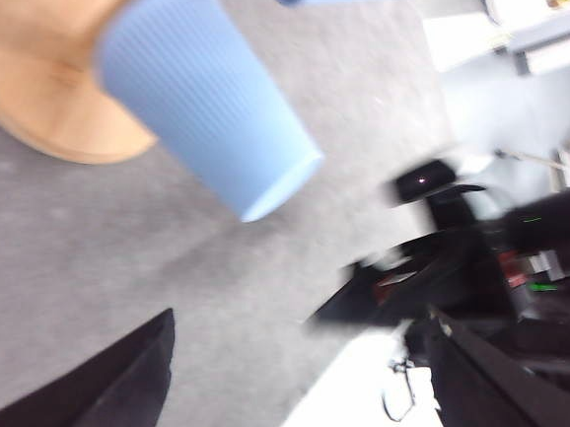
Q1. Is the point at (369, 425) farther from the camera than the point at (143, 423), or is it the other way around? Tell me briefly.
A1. the point at (369, 425)

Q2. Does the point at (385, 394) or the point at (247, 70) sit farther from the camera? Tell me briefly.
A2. The point at (385, 394), I'd say.

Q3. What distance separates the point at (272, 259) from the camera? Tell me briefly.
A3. It's about 46.3 centimetres away.

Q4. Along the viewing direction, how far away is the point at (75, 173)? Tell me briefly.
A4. Roughly 33.2 centimetres from the viewpoint.

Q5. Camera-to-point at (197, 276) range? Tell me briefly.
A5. Looks like 39.3 centimetres.

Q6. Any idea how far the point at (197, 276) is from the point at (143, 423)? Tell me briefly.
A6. Around 29.5 centimetres.

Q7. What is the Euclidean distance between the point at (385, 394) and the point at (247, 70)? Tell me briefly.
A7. Best guess: 47.5 centimetres.

